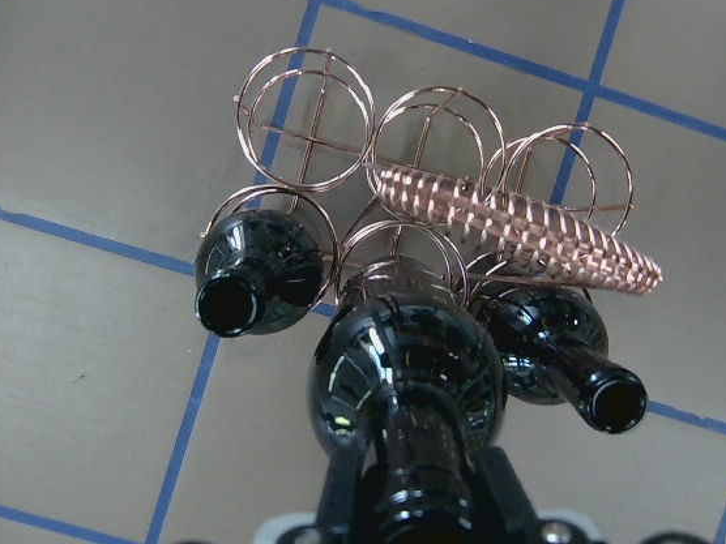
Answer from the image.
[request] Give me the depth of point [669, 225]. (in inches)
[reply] The depth is 19.9 in.
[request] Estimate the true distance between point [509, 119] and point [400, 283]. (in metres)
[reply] About 0.291 m, straight-line.
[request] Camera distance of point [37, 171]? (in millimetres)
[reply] 483 mm.
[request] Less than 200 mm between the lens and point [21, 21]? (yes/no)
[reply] No.
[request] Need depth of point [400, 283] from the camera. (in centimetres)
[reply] Maybe 25.6 cm.
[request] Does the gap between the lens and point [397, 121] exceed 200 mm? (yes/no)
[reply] Yes.
